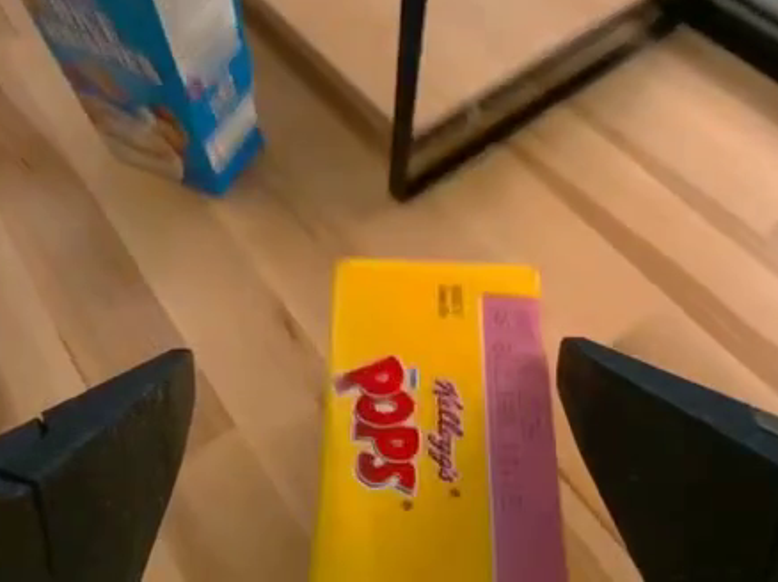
[request] Sliding the blue cereal box at x=130, y=2 straight sideways out of the frame, which way is the shorter trip, right or left? Format: JSON
[reply] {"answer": "left"}
[request] To keep the blue cereal box at x=130, y=2 in the shot while discarding one half, right or left, which half goes? Format: JSON
[reply] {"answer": "right"}
